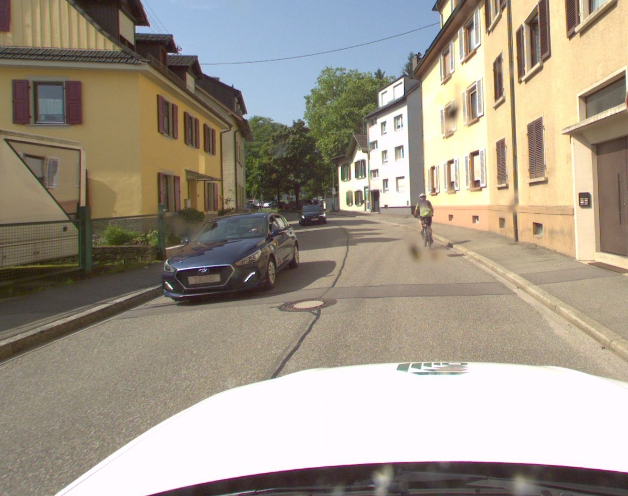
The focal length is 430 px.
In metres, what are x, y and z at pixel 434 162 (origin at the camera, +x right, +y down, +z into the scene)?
(6.96, -4.80, 23.99)

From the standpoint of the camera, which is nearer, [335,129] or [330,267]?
[330,267]

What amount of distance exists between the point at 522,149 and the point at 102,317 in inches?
410

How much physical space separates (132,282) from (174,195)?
834 cm

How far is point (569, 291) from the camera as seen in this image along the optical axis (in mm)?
5780

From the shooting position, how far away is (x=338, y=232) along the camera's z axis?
22523 millimetres

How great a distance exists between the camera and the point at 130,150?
49.7 feet

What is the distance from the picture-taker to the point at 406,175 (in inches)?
1486

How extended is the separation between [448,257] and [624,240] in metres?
4.73

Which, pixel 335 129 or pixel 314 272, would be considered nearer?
pixel 314 272

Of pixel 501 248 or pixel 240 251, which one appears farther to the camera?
pixel 501 248

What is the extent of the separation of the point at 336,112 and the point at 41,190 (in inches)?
2084

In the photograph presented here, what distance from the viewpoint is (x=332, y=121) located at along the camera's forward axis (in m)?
62.1

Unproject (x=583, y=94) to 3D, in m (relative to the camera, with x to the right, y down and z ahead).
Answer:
(5.38, -3.01, 7.45)

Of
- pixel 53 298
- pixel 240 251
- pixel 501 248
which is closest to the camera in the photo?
pixel 240 251

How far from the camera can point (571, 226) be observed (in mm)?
8272

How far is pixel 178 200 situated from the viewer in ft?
60.3

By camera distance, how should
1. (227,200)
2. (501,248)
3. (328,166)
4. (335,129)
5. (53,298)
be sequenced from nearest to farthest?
(53,298) < (501,248) < (227,200) < (335,129) < (328,166)

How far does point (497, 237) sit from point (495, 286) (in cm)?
731

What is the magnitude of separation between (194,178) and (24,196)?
28.2ft

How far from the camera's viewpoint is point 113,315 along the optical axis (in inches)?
324

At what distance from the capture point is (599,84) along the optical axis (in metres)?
6.79

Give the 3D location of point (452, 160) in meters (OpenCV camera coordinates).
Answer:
(6.94, -4.27, 20.55)
